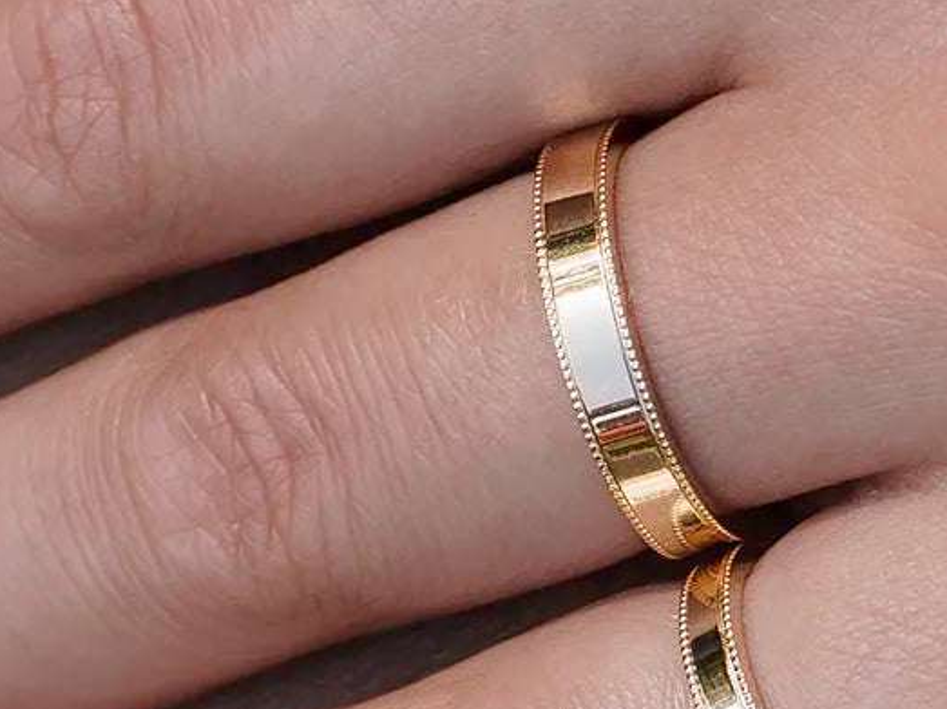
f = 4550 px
### In the real world, how wide is the gold ring at (611, 348) (cm)? Use a full sentence.
The breadth of the gold ring at (611, 348) is about 0.4 cm.

### How far does the camera sit from the gold ring at (611, 348) (cm)? Use a full sentence.
Seen from the camera, the gold ring at (611, 348) lies at a depth of 21.2 cm.

### From the image, estimate how long the gold ring at (611, 348) really is. Use cm. Use a full sentence.
A ruler laid along the gold ring at (611, 348) would read about 2.0 cm.

